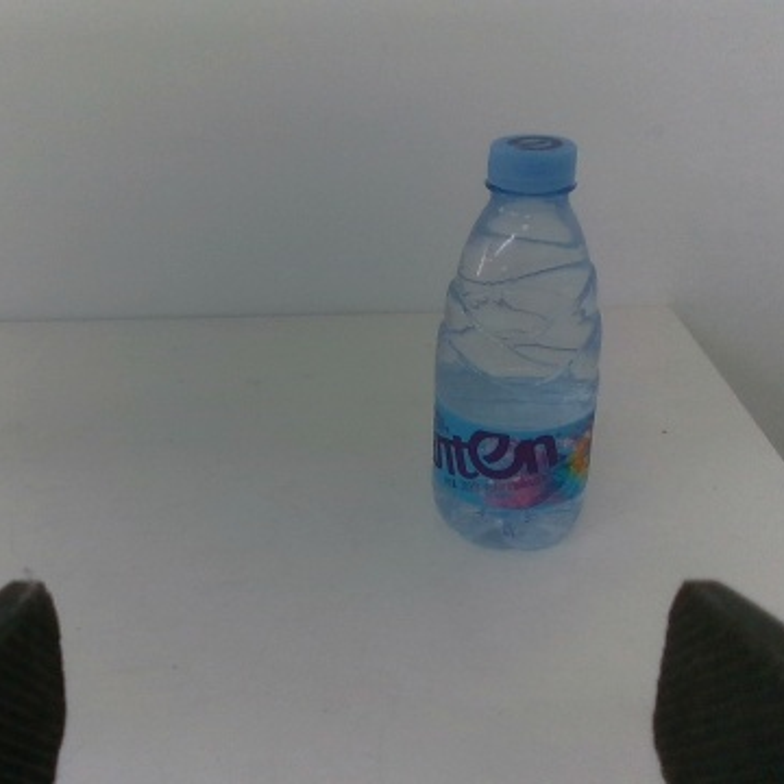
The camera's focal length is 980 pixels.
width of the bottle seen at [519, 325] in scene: 6.1 centimeters
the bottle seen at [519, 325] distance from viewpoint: 36.6 centimeters
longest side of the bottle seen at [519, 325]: 16.6 centimeters
